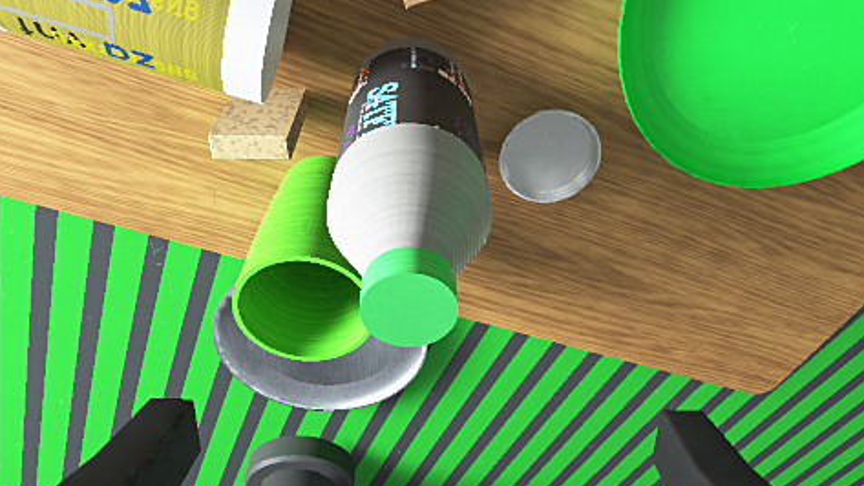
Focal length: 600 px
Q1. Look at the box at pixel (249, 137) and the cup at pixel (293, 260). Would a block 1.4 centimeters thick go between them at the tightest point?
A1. yep

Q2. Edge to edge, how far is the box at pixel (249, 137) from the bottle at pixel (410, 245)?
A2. 2.4 centimeters

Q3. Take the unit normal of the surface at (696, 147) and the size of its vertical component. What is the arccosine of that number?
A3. 32°

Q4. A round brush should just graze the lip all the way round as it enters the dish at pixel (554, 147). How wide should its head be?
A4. 5.3 centimeters

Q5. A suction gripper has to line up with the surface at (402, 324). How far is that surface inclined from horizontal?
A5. 0°

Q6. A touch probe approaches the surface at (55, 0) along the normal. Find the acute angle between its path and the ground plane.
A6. 84°

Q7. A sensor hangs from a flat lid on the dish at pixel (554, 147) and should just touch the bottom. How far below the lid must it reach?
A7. 0.6 centimeters

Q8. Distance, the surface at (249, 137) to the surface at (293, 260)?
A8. 5.9 centimeters

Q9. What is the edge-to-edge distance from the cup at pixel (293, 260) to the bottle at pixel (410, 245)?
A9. 1.6 centimeters

